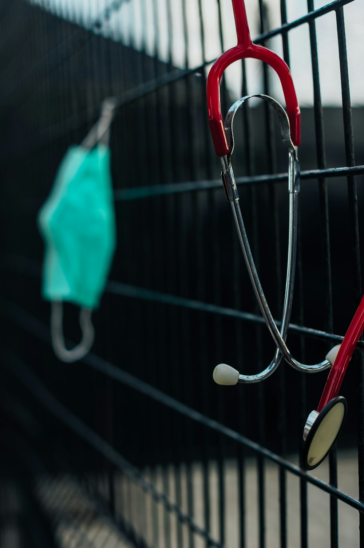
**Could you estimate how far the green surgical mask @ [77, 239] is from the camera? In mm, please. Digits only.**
896

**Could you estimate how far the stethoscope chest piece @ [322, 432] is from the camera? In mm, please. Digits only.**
488

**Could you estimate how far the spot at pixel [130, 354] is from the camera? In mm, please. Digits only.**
897

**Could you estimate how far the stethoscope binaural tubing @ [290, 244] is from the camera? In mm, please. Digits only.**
527

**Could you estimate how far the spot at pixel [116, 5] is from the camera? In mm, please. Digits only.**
848

